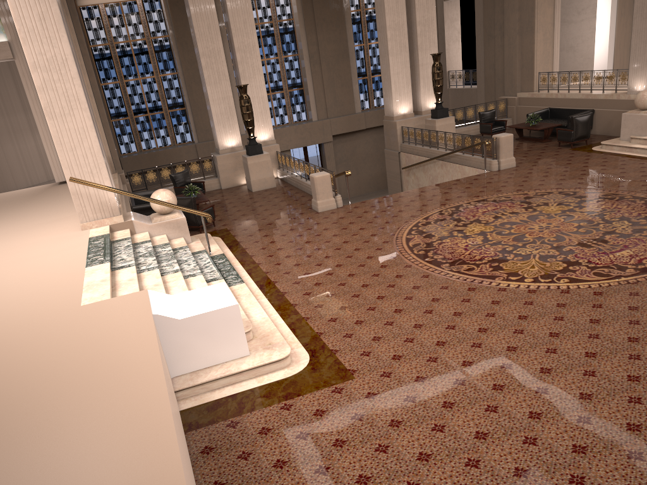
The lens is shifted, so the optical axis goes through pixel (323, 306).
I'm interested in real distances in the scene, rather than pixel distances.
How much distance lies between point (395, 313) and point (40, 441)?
14.9ft

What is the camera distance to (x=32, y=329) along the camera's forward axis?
237 inches

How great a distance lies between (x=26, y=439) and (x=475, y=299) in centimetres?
545

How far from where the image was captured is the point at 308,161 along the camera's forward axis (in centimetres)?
2461

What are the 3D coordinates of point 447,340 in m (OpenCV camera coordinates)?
(1.44, 0.40, 6.49)

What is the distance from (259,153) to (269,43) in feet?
32.3

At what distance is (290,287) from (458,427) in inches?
170

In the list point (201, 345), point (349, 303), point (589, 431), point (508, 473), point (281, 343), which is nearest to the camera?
point (508, 473)

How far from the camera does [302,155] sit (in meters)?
24.4

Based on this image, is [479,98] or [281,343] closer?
[281,343]

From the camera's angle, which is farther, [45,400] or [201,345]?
[201,345]

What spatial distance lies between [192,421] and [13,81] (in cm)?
2009

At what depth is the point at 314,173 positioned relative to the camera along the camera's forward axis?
41.5 feet

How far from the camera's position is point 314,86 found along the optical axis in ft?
77.0

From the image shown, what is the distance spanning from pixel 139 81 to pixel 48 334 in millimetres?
18805

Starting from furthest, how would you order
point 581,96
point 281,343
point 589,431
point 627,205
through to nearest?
point 581,96
point 627,205
point 281,343
point 589,431

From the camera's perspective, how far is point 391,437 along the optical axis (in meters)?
5.03

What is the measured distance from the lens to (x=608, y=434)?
184 inches

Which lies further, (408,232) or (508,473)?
(408,232)

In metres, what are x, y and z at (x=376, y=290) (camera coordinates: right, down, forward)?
(0.77, -0.24, 8.13)

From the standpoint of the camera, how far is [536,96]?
60.2 ft

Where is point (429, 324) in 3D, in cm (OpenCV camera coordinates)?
(132, 23, 691)

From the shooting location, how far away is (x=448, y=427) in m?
5.04
